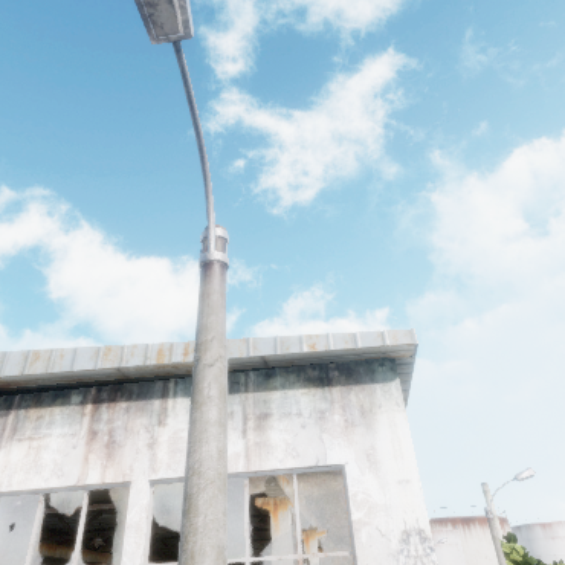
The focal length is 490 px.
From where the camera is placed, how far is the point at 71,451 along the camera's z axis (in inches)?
414

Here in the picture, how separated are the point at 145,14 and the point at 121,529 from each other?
32.8m

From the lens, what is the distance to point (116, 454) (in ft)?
34.0

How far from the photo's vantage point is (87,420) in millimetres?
10780

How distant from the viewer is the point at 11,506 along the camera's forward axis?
23541 mm

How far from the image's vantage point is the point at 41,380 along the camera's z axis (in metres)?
11.1

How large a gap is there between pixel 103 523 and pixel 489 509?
20.3 meters

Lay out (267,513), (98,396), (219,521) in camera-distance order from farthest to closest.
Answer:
(267,513) → (98,396) → (219,521)

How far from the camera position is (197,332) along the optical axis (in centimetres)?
427

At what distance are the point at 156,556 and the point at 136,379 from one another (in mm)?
39988

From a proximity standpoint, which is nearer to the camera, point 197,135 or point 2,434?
point 197,135

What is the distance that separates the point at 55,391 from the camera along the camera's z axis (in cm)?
1119

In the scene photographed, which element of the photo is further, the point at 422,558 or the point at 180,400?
the point at 180,400

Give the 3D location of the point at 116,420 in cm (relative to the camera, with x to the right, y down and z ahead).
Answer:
(-346, 277, 1069)

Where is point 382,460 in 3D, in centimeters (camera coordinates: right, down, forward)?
(180, 314, 966)

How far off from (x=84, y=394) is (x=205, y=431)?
27.1 feet

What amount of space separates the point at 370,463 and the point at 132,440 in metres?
4.70

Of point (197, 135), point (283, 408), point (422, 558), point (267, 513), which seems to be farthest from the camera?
point (267, 513)

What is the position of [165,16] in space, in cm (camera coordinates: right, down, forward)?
(-97, -221, 372)

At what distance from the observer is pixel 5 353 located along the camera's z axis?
11.1 m

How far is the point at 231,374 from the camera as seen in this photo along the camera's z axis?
1083 cm

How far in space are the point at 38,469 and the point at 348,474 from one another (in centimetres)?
614

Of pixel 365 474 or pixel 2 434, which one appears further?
pixel 2 434
